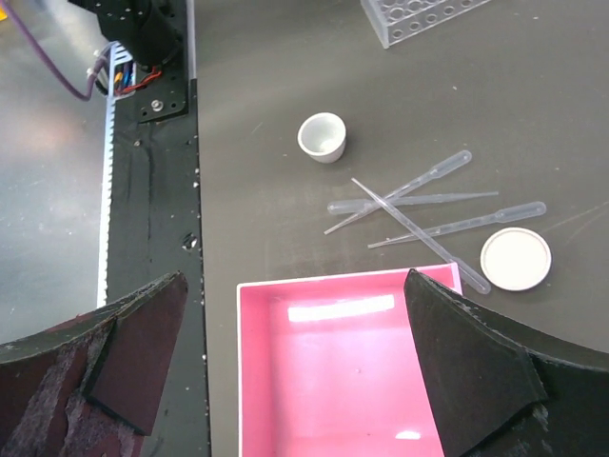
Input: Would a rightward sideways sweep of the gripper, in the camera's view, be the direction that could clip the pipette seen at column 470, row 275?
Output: yes
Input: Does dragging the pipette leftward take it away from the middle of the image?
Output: no
